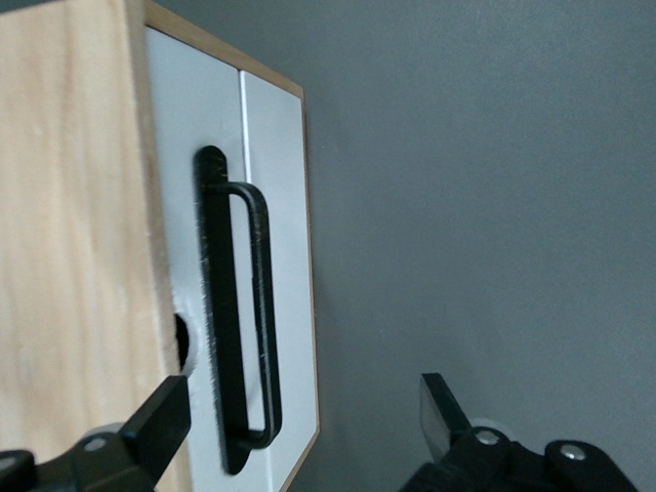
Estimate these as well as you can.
forward distance from the fingertips along the gripper's pointing direction to the black handle near (264, 308) (inches) ... 3
side shift to align with the black handle near (264, 308) (inches) ... 1 to the left
Aim at the black handle near (264, 308) image vertical direction ... up
